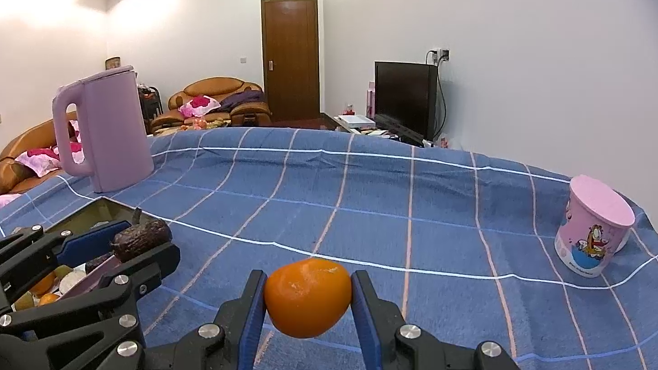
Measured across, the orange at [307, 295] comes to 0.035 m.
The orange at [307, 295] lies at roughly 0.102 m from the camera.
